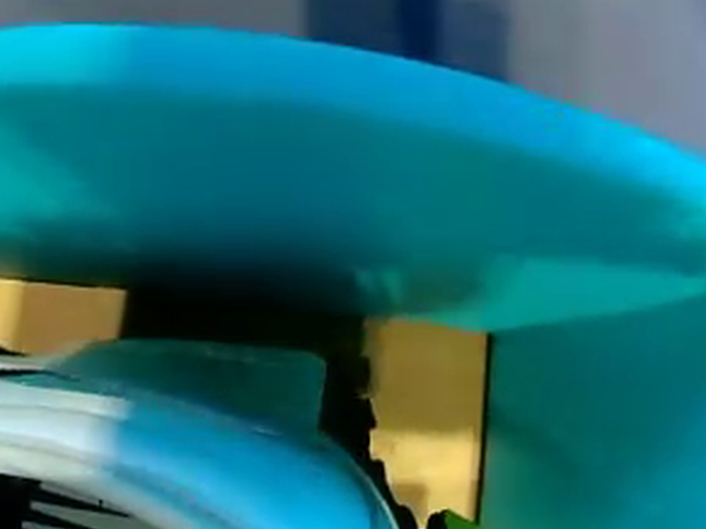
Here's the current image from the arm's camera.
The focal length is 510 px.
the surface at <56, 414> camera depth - 75 mm
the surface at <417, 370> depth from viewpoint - 182 mm
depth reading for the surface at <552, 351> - 148 mm
